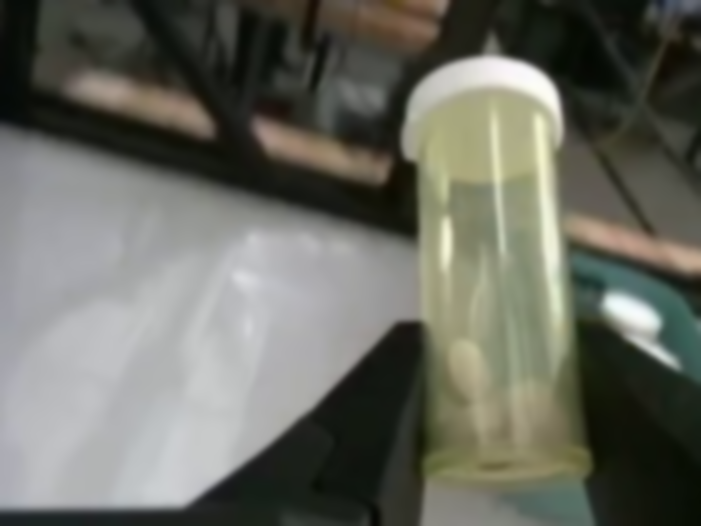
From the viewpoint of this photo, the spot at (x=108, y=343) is 434 millimeters away.
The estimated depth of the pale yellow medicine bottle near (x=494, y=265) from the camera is 94 millimeters.
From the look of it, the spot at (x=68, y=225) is 530 millimeters from the camera.
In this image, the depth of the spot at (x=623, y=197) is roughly 3286 millimeters.
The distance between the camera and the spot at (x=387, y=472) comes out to 64 millimeters.
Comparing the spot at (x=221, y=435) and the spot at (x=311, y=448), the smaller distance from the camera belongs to the spot at (x=311, y=448).
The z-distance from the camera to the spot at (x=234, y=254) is 554 millimeters.
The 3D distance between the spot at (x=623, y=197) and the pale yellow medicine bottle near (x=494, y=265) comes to 3462 millimeters.
